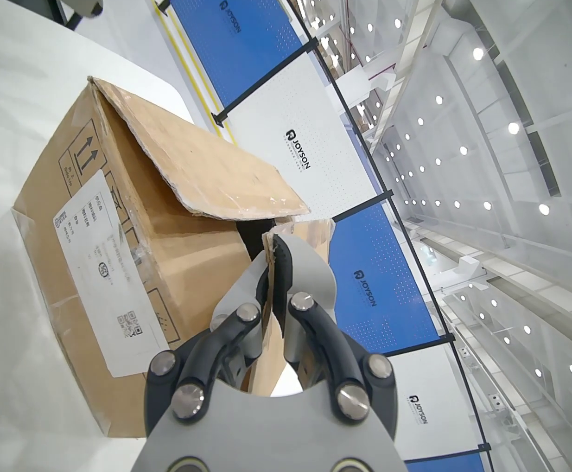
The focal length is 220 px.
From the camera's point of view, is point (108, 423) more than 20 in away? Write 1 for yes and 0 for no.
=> 0
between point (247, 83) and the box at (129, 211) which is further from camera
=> Point (247, 83)
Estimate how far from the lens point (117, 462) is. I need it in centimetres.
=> 17.7 cm
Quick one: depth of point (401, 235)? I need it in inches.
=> 81.2 in
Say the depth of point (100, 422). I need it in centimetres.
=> 18.0 cm
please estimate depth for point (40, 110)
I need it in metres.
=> 0.249 m
